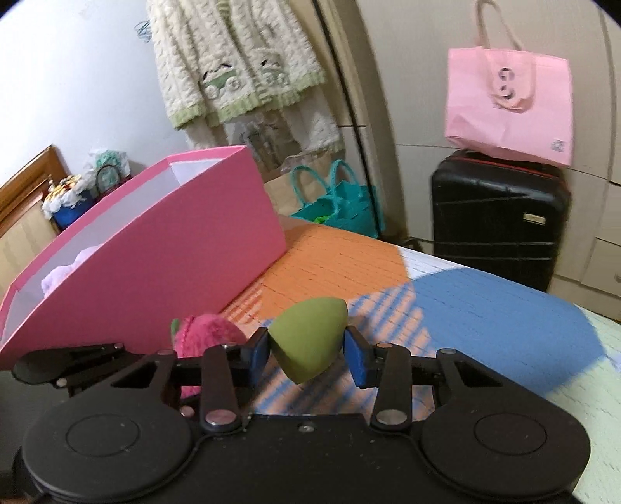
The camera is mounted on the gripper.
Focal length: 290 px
Query: How far off is pixel [314, 152] from whoever took this picture?
Result: 1129 millimetres
Query: What's the z-distance of pixel [249, 317] from the camera?
Result: 231 millimetres
Query: Roughly how far is pixel [404, 275] from pixel [153, 316] in the actual scene?
Result: 195 millimetres
Query: Can you tell if pixel [404, 275] is closer to the camera than pixel [273, 237]?
Result: yes
Query: Not the pixel distance, the real one: how far is pixel [273, 237] from pixel [351, 26]?
Result: 1031 millimetres
